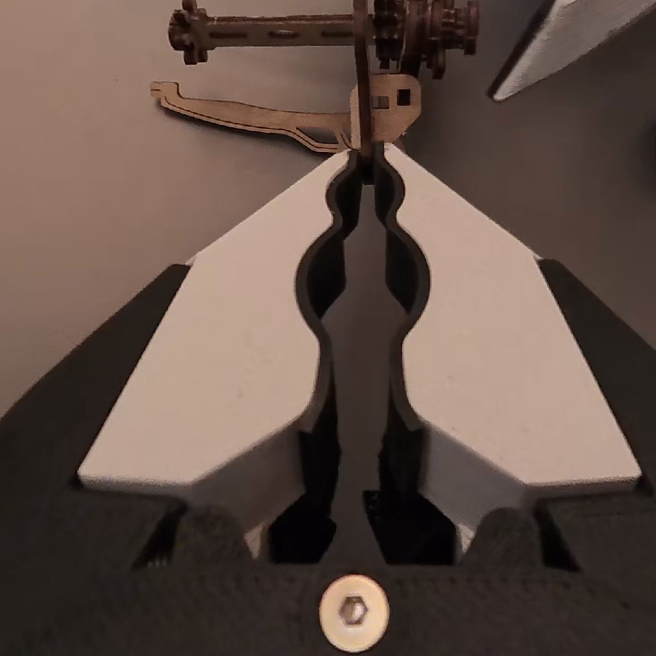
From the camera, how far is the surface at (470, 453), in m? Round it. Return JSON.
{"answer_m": 0.07}
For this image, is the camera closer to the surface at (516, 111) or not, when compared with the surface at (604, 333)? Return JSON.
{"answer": false}
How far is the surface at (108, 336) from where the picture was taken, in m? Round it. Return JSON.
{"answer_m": 0.09}
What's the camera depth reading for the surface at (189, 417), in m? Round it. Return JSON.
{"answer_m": 0.08}
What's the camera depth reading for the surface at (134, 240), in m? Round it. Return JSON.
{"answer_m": 0.17}
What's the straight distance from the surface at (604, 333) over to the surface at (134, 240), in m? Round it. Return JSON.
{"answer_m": 0.13}
